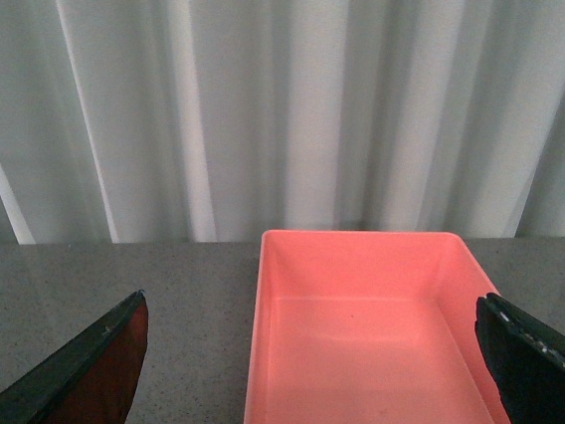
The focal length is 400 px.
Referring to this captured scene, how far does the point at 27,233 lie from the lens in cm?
64.3

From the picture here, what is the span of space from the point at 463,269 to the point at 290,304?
8.56 inches

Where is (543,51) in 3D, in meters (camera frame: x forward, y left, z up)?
(0.528, -0.344, 0.212)

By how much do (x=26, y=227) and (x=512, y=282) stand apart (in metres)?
0.760

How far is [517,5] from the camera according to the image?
522 mm

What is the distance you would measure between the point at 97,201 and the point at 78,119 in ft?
0.457

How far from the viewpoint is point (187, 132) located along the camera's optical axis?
0.573 meters

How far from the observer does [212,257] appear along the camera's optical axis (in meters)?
0.629

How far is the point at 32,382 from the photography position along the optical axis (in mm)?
66

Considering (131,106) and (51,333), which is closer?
(51,333)

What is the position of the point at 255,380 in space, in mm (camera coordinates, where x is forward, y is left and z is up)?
(321, 23, -138)

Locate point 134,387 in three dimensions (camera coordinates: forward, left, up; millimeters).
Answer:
(91, 35, -41)

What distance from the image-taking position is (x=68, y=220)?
2.175ft

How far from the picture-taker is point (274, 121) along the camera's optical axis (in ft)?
1.934

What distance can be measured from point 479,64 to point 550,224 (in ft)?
1.038

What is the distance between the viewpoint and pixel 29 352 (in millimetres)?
452

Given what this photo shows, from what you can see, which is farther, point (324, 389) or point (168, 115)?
point (168, 115)

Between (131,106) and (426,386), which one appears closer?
(426,386)

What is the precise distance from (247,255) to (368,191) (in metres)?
0.225

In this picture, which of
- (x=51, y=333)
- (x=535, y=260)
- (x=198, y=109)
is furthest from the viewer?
(x=535, y=260)

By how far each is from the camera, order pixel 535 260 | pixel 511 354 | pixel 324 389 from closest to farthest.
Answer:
1. pixel 511 354
2. pixel 324 389
3. pixel 535 260

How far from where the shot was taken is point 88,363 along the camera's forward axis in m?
0.072

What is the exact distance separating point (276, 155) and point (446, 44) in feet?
0.902
